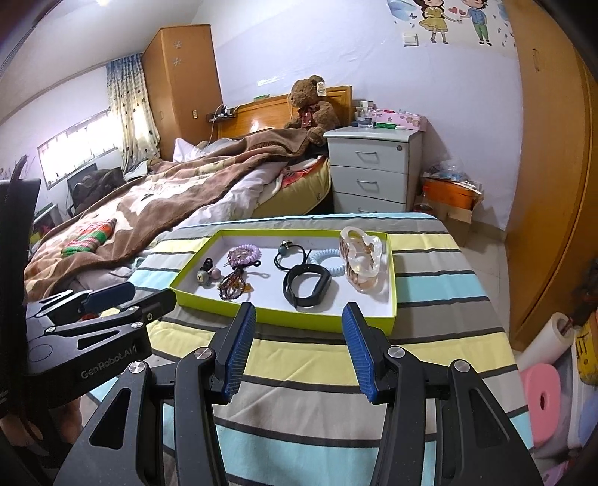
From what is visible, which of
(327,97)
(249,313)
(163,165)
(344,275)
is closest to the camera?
(249,313)

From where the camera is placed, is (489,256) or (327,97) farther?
(327,97)

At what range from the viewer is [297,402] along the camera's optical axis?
17.0 centimetres

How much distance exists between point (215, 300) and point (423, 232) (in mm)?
336

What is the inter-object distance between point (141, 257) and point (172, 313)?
15.31 inches

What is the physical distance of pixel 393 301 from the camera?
0.213m

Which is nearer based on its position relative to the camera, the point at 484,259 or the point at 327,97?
the point at 484,259

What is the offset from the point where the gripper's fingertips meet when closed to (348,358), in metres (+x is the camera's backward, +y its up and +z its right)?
(-0.070, -0.066, 0.047)

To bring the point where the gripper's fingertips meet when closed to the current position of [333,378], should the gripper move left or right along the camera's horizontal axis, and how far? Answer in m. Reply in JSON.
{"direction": "right", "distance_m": 0.032}

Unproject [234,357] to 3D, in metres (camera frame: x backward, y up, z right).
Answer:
(-0.079, -0.040, -0.024)

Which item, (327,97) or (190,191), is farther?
(327,97)

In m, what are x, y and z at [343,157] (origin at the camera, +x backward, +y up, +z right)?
(-0.989, 0.430, 0.212)

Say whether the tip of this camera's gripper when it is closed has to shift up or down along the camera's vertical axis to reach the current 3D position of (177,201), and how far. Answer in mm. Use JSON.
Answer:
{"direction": "up", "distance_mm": 226}

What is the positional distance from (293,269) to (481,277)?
3.440 ft

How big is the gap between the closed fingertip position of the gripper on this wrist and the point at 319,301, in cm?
13.1

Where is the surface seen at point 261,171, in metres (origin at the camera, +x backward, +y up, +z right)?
(-0.898, 0.325, -0.147)

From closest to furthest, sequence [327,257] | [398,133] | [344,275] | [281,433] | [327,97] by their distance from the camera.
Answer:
[281,433] → [344,275] → [327,257] → [398,133] → [327,97]

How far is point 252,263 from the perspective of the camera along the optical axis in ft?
1.102

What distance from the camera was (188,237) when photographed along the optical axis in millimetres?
448

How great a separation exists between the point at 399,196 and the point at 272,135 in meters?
0.718

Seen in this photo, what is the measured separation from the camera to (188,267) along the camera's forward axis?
0.309 metres

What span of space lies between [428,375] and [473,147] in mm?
1389

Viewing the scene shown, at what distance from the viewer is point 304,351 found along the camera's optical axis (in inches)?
8.41

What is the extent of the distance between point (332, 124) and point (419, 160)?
0.511 meters

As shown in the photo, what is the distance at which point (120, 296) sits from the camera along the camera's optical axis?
0.160 m

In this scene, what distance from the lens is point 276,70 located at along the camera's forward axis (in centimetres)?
140.0

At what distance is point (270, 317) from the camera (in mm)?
234
